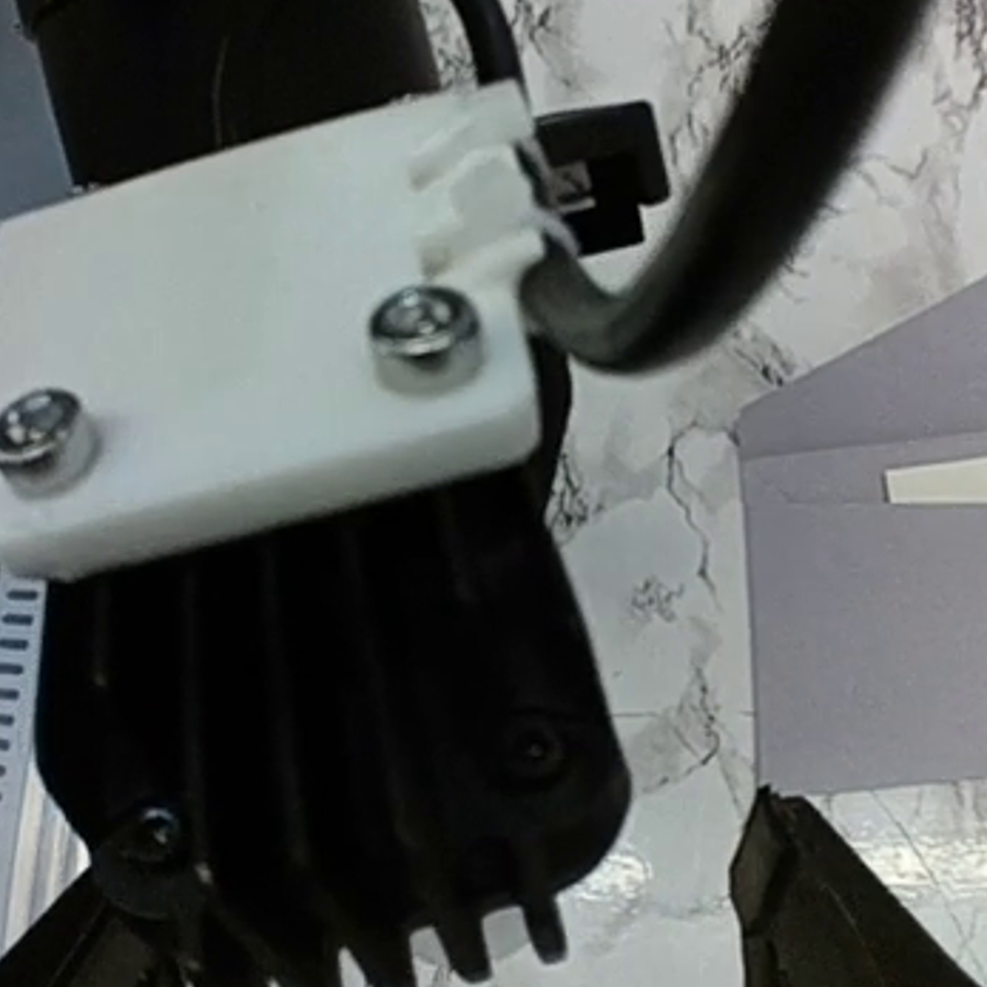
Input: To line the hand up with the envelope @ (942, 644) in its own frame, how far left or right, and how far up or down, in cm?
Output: right: 15 cm, then down: 10 cm
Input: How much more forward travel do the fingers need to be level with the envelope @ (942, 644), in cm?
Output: 14 cm
